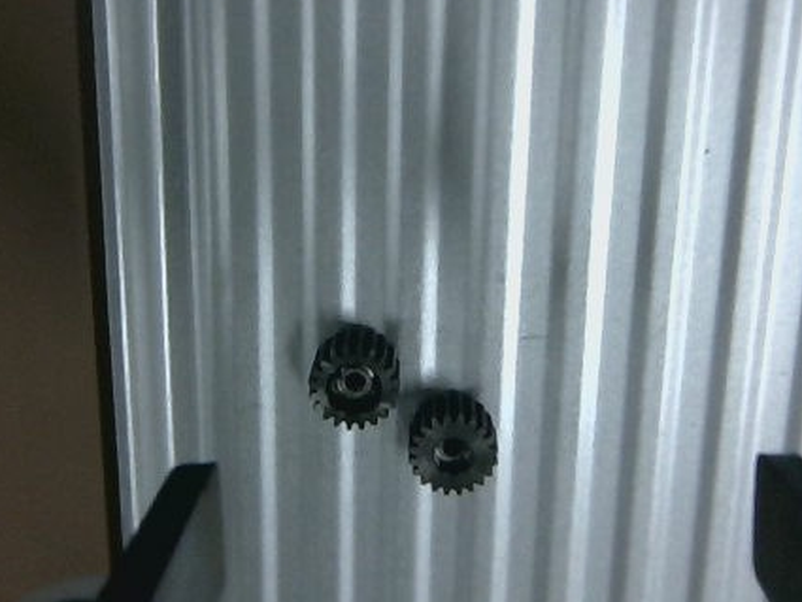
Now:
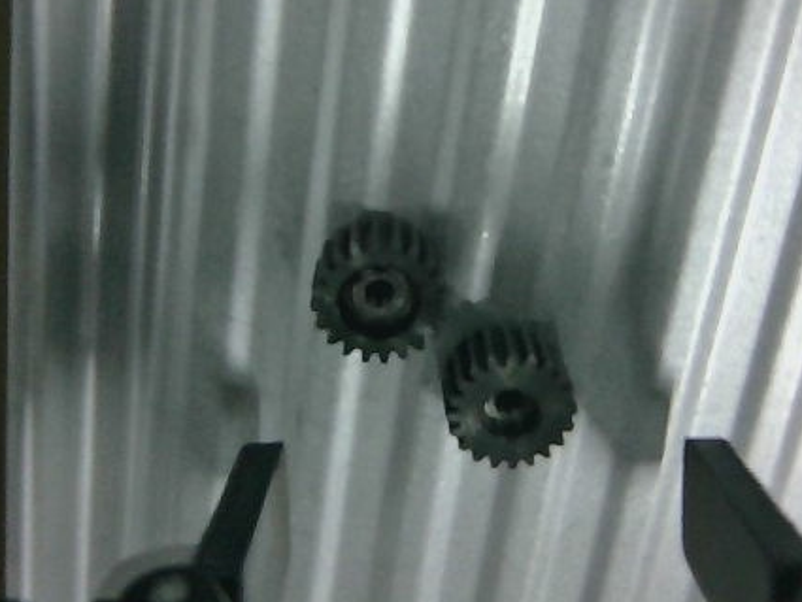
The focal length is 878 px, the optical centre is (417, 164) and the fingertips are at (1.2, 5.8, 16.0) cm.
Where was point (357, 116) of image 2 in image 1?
[329, 264]
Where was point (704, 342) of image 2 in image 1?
[589, 394]
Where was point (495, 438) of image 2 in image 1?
[444, 474]
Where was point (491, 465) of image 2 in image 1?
[445, 493]
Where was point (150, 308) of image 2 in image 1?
[206, 403]
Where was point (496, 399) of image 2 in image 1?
[443, 446]
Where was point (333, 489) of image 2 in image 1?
[344, 521]
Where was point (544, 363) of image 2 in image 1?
[470, 419]
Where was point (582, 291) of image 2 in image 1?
[496, 366]
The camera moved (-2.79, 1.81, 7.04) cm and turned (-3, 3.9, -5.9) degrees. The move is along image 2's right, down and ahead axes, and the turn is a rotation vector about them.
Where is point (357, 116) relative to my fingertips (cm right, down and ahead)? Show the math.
Same point in image 1: (329, 264)
Lens distortion: small
Without the rotation = (329, 264) rotated by (3, -3.9, 5.9) degrees = (261, 206)
Parallax in x = 261 - 357 = -96 px
Pixels from centre = 261 - 417 = -156 px
Depth = (focal length * move right - pixels from centre * move ahead) / parallax = (878 * (-2.79) - (-156) * 7.04) / (-96) = (-2449.62 - (-1098.24)) / (-96) = -1351.38 / (-96) = 14.1 cm
Right of the camera = (x - centre x) * depth / focal length = (357 - 417) * 14.1 / 878 = -1.0 cm
Down from the camera = (y - centre y) * depth / focal length = (116 - 164) * 14.1 / 878 = -0.8 cm
Offset = (right, down, depth) - fingertips = (-1.0, -0.8, 14.1) - (1.2, 5.8, 16.0) = (-2.2, -6.6, -1.9) cm
Between the fingers? no
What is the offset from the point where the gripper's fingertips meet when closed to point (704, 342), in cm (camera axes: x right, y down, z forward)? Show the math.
Same point in image 1: (589, 394)
Lens distortion: small
Without the rotation = (589, 394) rotated by (3, -3.9, 5.9) degrees = (504, 357)
Parallax in x = 504 - 704 = -200 px
Pixels from centre = 504 - 417 = 87 px
Depth = (focal length * move right - pixels from centre * move ahead) / parallax = (878 * (-2.79) - 87 * 7.04) / (-200) = (-2449.62 - 612.48) / (-200) = -3062.1 / (-200) = 15.3 cm
Right of the camera = (x - centre x) * depth / focal length = (704 - 417) * 15.3 / 878 = 5.0 cm
Down from the camera = (y - centre y) * depth / focal length = (342 - 164) * 15.3 / 878 = 3.1 cm
Offset = (right, down, depth) - fingertips = (5.0, 3.1, 15.3) - (1.2, 5.8, 16.0) = (3.8, -2.7, -0.7) cm
Between the fingers? no
